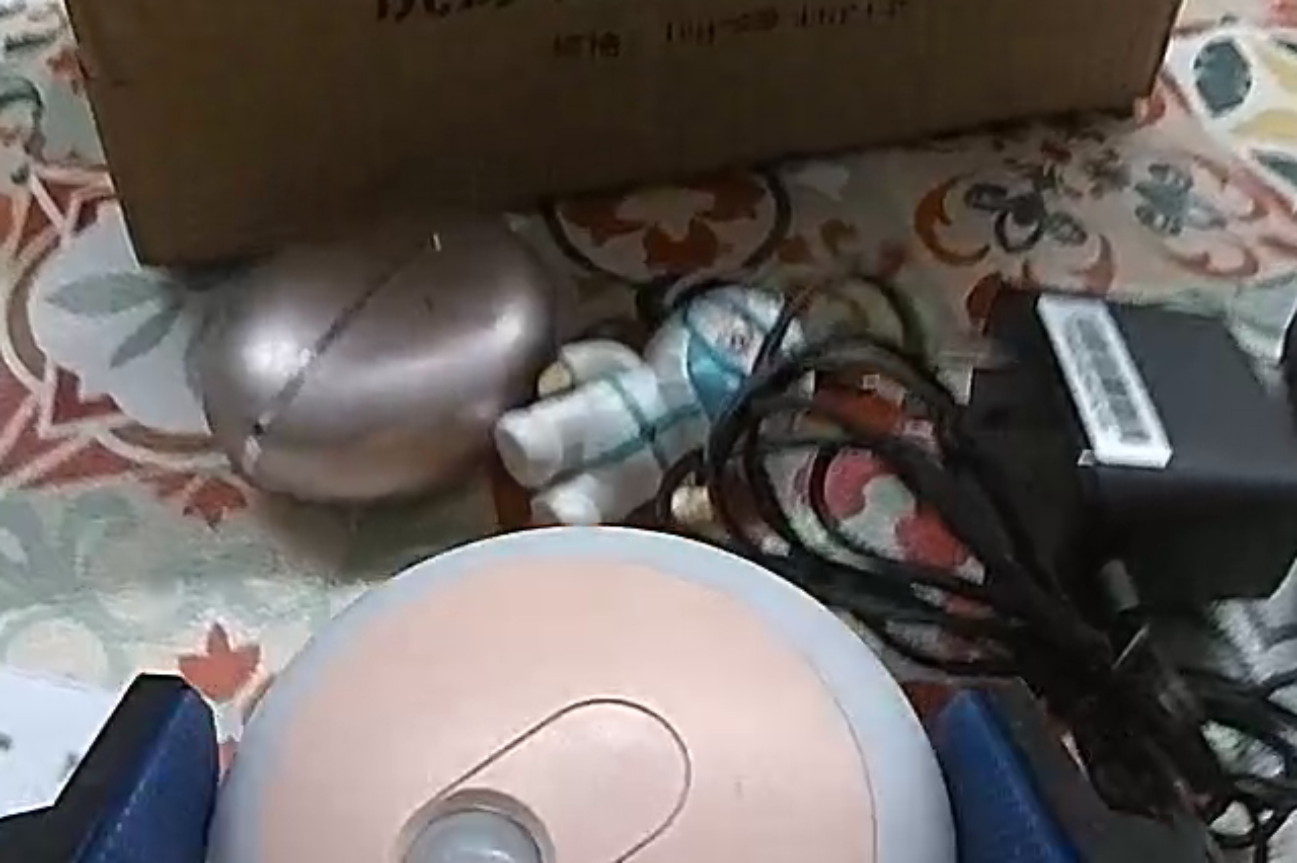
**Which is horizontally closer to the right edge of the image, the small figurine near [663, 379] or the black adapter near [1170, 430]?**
the black adapter

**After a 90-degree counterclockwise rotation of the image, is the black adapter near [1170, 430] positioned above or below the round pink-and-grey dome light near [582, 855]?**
above

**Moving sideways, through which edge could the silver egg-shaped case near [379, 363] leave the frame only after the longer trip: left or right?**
right

